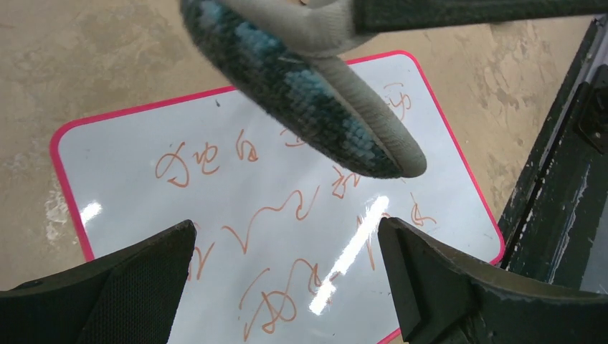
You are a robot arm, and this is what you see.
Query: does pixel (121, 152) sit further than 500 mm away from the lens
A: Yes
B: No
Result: B
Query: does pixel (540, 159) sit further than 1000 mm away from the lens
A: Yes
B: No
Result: B
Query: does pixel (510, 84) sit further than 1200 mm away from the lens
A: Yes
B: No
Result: B
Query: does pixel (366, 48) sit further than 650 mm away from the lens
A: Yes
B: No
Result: B
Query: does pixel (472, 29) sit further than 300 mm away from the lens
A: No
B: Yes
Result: B
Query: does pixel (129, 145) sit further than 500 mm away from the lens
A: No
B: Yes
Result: A
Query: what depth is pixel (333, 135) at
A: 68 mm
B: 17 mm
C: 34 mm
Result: A
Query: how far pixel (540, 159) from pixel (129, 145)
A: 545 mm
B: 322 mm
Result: A
